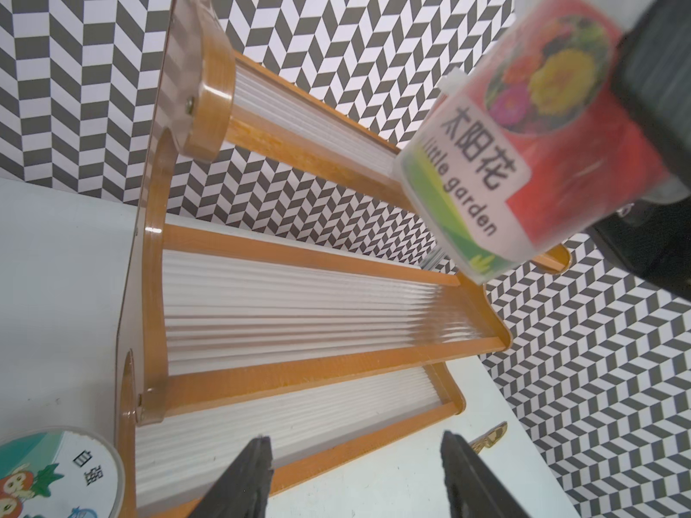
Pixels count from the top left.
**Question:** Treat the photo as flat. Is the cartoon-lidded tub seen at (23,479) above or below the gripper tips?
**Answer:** The cartoon-lidded tub seen at (23,479) appears below the gripper tips in the photo.

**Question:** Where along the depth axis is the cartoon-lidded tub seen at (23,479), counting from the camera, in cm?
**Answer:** Looking through the camera, the cartoon-lidded tub seen at (23,479) is about 16.3 centimetres away.

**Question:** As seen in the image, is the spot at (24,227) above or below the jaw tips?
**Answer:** In the image, the spot at (24,227) is above the jaw tips.

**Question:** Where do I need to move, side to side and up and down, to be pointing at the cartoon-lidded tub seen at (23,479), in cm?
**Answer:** Getting the TCP in line with the cartoon-lidded tub seen at (23,479) takes 17.8 centimetres left and 8.1 centimetres down.

